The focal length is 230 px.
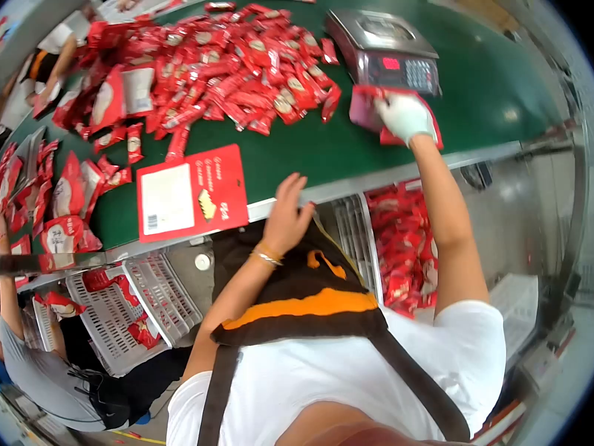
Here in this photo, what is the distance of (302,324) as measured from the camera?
255 millimetres

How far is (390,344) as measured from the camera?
0.676ft

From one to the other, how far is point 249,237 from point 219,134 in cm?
28.4

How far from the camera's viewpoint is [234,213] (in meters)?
0.508

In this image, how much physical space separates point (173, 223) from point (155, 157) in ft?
0.651

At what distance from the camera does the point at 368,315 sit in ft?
0.814

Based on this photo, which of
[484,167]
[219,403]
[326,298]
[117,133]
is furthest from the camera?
[484,167]

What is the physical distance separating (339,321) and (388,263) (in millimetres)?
574

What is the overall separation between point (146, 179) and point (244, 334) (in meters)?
0.488

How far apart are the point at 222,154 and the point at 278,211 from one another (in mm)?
225

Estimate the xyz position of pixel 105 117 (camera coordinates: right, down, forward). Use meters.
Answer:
(-0.530, -0.302, 0.419)

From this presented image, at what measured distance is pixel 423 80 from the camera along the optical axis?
0.538 metres

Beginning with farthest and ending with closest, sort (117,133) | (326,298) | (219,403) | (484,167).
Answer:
1. (484,167)
2. (117,133)
3. (326,298)
4. (219,403)

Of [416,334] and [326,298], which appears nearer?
[416,334]

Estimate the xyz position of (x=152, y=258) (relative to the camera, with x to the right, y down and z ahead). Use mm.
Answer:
(-708, 176, 949)

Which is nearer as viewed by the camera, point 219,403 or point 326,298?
point 219,403

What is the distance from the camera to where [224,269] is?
1.902 ft

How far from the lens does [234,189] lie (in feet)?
1.698

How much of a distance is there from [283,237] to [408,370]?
311 millimetres

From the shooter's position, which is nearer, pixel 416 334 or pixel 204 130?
pixel 416 334

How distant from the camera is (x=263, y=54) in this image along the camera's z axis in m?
0.425

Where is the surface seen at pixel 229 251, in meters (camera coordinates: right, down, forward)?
(-0.182, 0.077, 0.598)

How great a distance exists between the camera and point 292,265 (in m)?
0.519
